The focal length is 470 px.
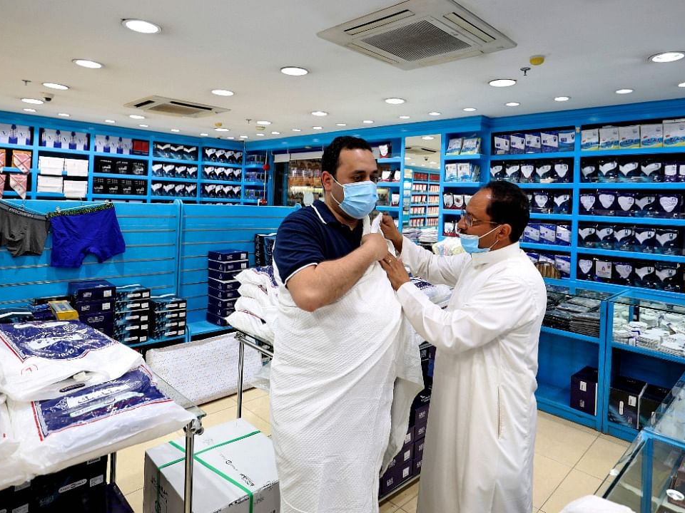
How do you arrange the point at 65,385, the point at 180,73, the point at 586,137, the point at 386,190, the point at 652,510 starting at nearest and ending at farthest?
1. the point at 652,510
2. the point at 65,385
3. the point at 180,73
4. the point at 586,137
5. the point at 386,190

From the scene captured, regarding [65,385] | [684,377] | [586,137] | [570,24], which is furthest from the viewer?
[586,137]

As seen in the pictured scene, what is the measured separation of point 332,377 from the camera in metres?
1.52

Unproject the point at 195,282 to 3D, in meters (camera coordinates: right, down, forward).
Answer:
(-1.52, 0.27, 5.03)

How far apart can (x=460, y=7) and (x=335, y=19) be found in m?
0.73

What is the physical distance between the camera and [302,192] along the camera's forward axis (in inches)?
351

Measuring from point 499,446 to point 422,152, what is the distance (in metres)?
6.75

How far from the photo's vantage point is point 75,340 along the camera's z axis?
72.8 inches

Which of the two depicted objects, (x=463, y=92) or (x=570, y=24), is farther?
(x=463, y=92)

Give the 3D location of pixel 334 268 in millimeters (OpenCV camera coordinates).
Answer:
(-23, 36, 1440)

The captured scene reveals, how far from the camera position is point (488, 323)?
170cm

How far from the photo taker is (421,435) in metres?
2.88

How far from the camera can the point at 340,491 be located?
5.05ft

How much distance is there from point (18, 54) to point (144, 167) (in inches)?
196

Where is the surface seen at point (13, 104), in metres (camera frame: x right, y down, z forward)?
(-4.30, -2.00, 6.48)

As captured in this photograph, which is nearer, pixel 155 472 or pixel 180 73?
pixel 155 472

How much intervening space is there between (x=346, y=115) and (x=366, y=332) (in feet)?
16.1

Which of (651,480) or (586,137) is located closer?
(651,480)

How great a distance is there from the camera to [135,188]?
8722mm

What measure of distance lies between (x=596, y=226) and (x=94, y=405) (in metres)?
5.23

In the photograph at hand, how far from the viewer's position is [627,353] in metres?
3.98

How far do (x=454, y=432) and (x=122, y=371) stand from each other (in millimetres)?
1246

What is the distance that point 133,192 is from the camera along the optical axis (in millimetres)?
8685
